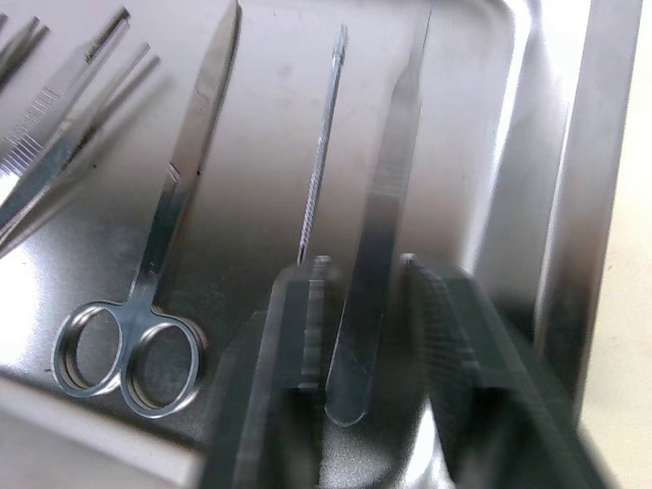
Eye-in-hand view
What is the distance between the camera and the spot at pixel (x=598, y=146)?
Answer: 10 centimeters, roughly.
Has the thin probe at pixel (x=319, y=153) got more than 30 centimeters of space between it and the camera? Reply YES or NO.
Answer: NO
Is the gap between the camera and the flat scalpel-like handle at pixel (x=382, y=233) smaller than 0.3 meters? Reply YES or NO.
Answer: YES
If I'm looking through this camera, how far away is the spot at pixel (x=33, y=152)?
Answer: About 13 centimeters from the camera.
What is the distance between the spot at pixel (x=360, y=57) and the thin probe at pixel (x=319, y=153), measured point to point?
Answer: 4 centimeters or so.
